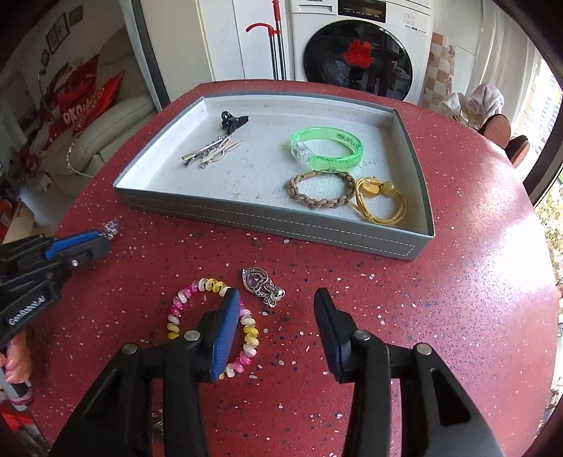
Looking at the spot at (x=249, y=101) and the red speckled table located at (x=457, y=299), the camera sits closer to the red speckled table located at (x=457, y=299).
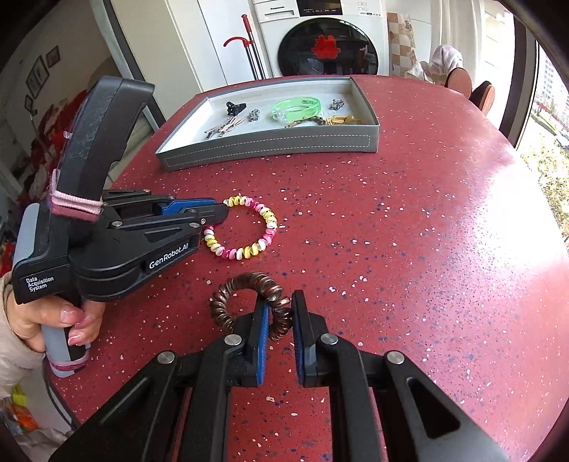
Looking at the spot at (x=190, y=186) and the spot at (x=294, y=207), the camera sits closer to the spot at (x=294, y=207).
